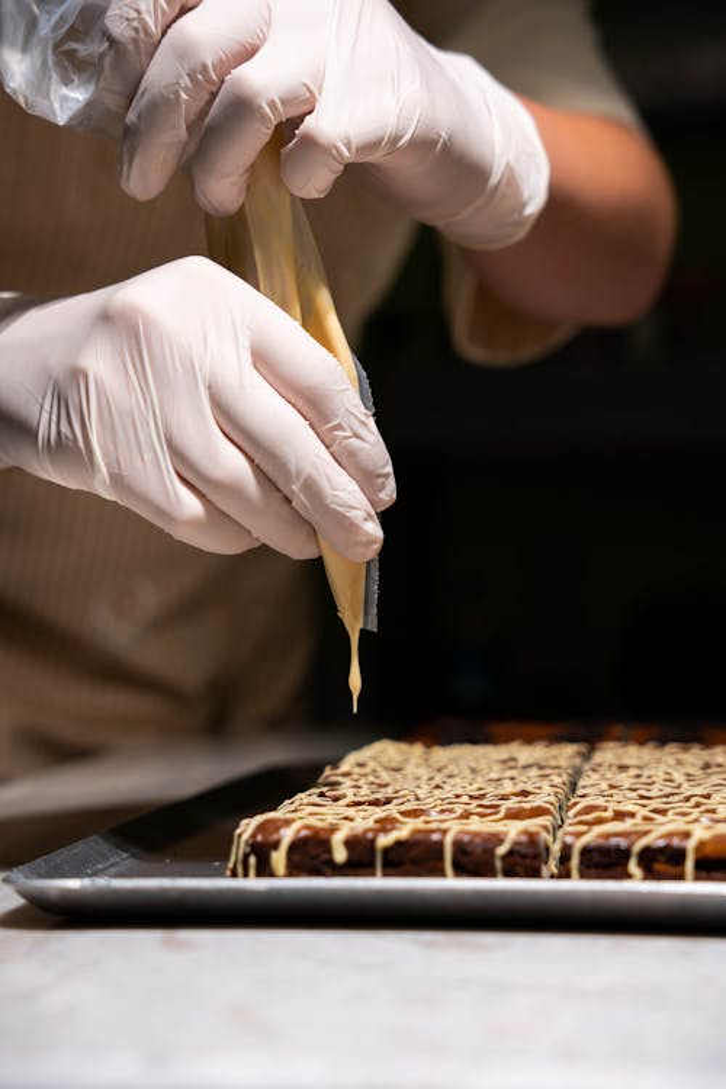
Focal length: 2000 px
The camera sees the piping bag at a depth of 80.3 cm.
Comparing the brownie at (417, 813) and the spot at (54, 545), the more distant object is the spot at (54, 545).
The spot at (0, 417) appears at a camera distance of 79.4 cm.
The estimated depth of the spot at (68, 616) from the camera is 113.4 cm.
Looking through the camera, the spot at (224, 235) is about 81.1 cm away.
